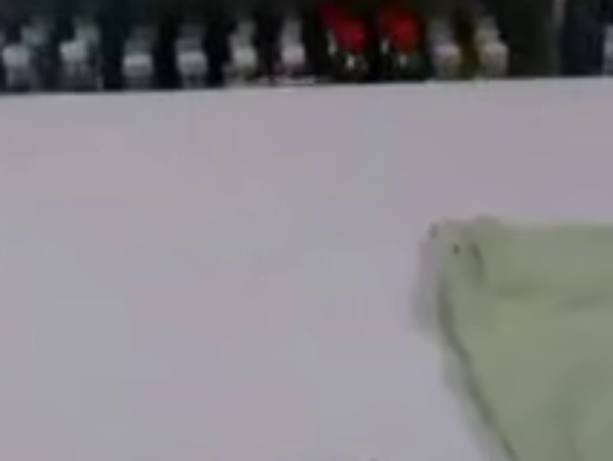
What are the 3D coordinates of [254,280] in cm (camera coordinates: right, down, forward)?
(-2.2, 2.4, 45.6)

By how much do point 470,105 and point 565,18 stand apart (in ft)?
2.319

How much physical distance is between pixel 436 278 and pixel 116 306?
0.145 metres

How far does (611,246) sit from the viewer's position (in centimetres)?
46.2

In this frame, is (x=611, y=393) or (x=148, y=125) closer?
(x=611, y=393)

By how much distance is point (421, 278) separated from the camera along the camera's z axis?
450 mm

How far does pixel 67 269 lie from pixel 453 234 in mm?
184

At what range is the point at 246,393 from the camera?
0.387 meters

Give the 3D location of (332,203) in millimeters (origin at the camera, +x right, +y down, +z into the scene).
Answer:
(16, -14, 519)

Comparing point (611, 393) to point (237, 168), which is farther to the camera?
point (237, 168)

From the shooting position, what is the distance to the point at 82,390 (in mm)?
395

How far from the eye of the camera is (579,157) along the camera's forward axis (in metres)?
0.555

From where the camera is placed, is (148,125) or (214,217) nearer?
(214,217)

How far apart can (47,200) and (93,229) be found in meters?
0.045

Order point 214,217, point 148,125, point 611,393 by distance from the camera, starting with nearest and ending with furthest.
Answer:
point 611,393 → point 214,217 → point 148,125

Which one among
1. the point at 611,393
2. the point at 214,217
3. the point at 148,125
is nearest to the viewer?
the point at 611,393

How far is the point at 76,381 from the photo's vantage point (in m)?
0.401

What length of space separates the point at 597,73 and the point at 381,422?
105.8cm

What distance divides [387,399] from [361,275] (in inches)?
3.59

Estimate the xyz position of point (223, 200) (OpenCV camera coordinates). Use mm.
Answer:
(-42, -16, 529)

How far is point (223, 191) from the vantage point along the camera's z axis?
21.07 inches

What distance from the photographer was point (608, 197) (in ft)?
1.674

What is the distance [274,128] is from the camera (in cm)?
60.5
